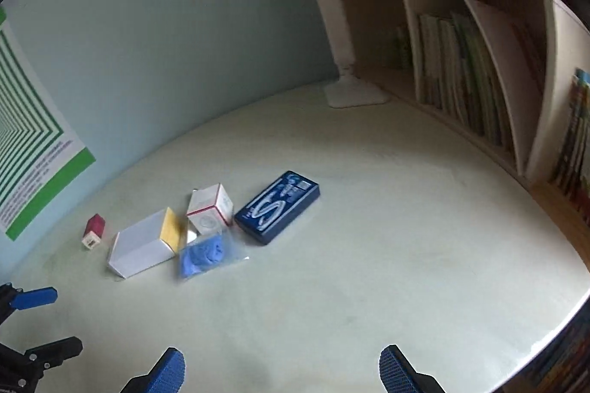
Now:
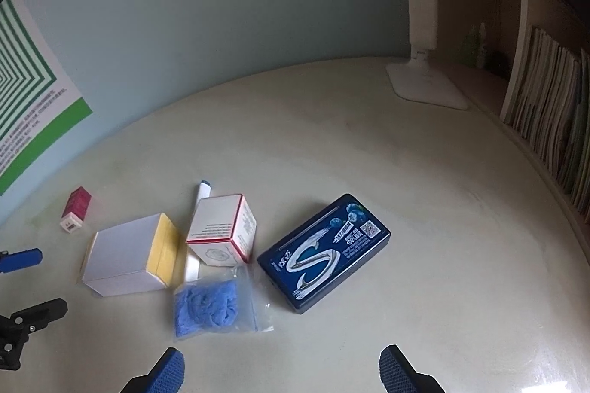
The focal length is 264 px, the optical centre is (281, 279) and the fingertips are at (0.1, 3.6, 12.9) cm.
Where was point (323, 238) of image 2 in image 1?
[274, 196]
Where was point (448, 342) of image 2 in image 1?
[377, 240]
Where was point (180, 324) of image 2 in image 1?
[185, 268]
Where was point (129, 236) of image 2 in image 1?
[144, 225]
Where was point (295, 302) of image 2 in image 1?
[259, 234]
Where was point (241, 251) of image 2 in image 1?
[223, 216]
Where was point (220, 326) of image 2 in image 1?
[212, 262]
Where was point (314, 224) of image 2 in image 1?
[267, 190]
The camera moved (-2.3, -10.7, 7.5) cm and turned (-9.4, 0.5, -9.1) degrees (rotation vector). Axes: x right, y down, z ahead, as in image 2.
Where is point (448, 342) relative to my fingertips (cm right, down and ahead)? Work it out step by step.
Same point in image 1: (377, 240)
Lens distortion: too large to triangulate
Estimated depth ≈ 15.8 cm
Right of the camera ≈ 12.0 cm
Down from the camera ≈ 4.5 cm
Offset = (right, down, depth) - fingertips = (12.0, 4.5, 15.8) - (0.1, 3.6, 12.9) = (11.9, 0.9, 2.9) cm
Between the fingers? no
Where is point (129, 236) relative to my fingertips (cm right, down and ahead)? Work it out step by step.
Same point in image 1: (144, 225)
Lens distortion: too large to triangulate
Estimated depth ≈ 21.2 cm
Right of the camera ≈ -14.0 cm
Down from the camera ≈ -4.0 cm
Offset = (right, down, depth) - fingertips = (-14.0, -4.0, 21.2) - (0.1, 3.6, 12.9) = (-14.1, -7.6, 8.3) cm
Between the fingers? no
